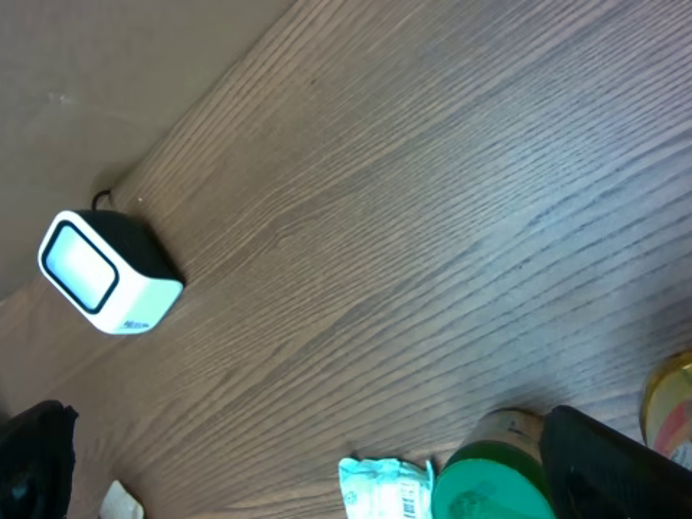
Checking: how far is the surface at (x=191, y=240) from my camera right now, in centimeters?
47.0 cm
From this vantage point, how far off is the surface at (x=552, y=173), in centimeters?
30.3 cm
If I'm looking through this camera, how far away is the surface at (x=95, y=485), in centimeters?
57.7 cm
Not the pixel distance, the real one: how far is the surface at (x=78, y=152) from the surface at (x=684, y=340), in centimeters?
51.8 cm
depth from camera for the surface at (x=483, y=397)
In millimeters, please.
331 mm
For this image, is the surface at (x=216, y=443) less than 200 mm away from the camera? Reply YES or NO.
NO
